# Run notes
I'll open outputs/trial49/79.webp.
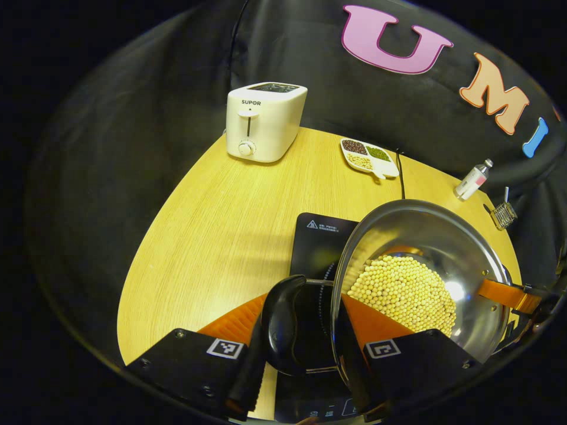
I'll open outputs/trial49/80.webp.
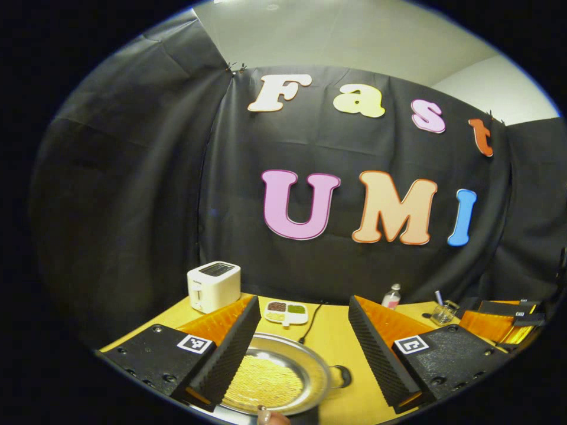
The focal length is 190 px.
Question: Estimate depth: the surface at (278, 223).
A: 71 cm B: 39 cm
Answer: A

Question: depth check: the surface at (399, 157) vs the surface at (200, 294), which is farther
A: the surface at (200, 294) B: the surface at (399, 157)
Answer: B

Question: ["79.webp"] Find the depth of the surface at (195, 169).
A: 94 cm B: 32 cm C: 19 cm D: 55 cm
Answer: B

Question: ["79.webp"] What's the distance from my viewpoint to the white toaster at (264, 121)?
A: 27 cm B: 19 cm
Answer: A

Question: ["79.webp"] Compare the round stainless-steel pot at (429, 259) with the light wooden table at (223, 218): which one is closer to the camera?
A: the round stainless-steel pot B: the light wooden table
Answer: A

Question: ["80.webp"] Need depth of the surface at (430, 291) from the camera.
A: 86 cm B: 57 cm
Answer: B

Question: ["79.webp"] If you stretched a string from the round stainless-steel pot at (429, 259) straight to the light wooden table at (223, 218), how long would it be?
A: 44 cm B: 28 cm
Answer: B

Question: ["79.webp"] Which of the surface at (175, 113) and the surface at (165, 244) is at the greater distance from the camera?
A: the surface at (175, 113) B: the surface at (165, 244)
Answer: A

